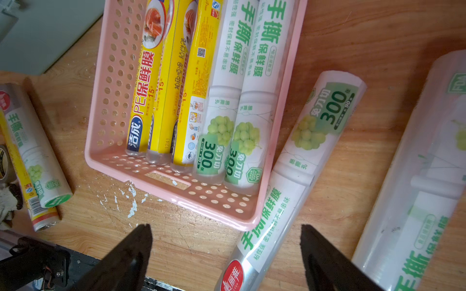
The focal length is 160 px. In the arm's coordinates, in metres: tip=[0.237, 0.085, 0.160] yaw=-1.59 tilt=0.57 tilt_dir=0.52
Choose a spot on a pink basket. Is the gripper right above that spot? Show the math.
Pink basket: at (235, 209)
Going straight down, the gripper lands at: (257, 189)
Offset right in the picture ≈ -0.020 m
Offset up in the picture ≈ -0.016 m
Picture right, in the arm's axes = (cos(yaw), sin(yaw)) = (cos(-1.59), sin(-1.59)) = (-0.019, -1.000)
Picture up, in the arm's axes = (-sin(yaw), cos(yaw)) = (1.000, -0.019)
Move = offset right * picture right + offset up * picture up = -0.020 * (-0.019, -1.000) + (-0.016) * (1.000, -0.019) = (-0.016, 0.020) m
Target = tip + move = (0.237, 0.085) + (-0.016, 0.020) = (0.221, 0.105) m
Distance to move = sqrt((-0.016)^2 + 0.020^2) = 0.026 m
Lined up (within 0.02 m)? 0.026 >= 0.02, so no
